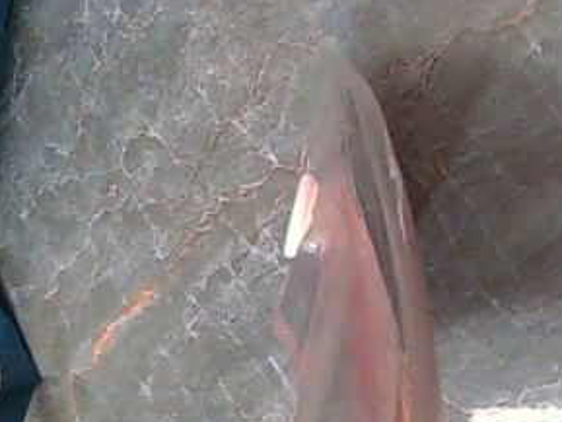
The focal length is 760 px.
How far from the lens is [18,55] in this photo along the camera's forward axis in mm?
283

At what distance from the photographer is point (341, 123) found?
190mm

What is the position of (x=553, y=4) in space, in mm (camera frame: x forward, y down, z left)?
(153, -43, -56)

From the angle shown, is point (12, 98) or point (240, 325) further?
point (12, 98)

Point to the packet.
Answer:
(358,343)

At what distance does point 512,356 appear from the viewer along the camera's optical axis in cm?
17.8

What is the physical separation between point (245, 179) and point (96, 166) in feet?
0.224

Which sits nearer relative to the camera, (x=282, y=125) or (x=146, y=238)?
(x=282, y=125)

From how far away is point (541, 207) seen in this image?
0.539ft

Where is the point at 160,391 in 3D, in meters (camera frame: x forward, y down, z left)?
(0.276, 0.064, 0.042)

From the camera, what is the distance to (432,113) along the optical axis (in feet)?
0.584

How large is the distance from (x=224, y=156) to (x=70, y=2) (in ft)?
0.253

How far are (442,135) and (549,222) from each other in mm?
33

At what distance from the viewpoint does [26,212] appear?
0.305 meters

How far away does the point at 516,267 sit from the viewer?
172 mm

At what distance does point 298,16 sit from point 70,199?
12.4cm

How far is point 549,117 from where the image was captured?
15.8cm

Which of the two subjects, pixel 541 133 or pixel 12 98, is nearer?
pixel 541 133
